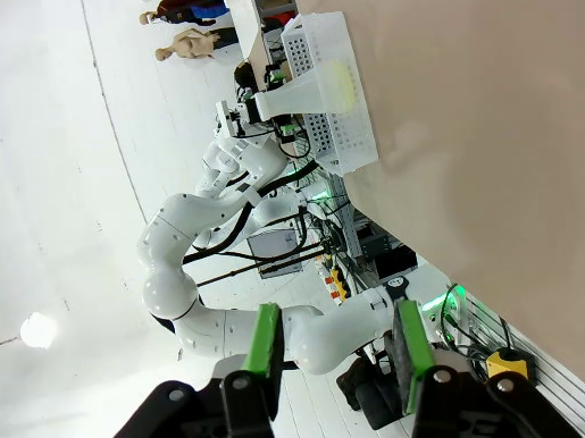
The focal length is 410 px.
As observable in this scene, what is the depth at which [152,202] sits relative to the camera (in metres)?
4.676

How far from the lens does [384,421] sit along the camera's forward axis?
104.80 inches

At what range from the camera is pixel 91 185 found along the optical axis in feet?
14.434

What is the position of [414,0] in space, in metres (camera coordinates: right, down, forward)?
(0.135, -0.251, 0.410)

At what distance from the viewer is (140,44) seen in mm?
4278

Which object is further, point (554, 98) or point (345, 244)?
point (345, 244)

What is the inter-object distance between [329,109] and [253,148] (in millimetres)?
252

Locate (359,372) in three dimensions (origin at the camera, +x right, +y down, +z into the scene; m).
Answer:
(0.519, 1.223, 3.080)

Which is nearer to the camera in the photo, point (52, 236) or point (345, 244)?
point (345, 244)

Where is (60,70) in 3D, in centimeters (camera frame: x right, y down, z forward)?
(-270.4, -169.3, 402.4)

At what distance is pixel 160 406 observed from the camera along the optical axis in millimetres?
95

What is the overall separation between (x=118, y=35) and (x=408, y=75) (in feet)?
15.423

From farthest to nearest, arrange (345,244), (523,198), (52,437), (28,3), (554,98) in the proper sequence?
(28,3)
(52,437)
(345,244)
(523,198)
(554,98)

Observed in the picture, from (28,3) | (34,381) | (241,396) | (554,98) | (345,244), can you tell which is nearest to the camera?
(241,396)

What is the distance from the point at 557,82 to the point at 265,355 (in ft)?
0.941

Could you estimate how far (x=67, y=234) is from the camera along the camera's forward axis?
439.0 cm

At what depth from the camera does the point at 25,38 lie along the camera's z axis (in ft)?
12.423

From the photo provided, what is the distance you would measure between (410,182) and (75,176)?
15.137 feet

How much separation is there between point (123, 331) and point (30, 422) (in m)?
1.724

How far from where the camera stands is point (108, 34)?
162.51 inches

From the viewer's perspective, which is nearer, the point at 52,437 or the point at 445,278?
the point at 445,278

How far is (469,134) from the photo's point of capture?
40.5 centimetres

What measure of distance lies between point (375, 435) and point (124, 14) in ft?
16.524
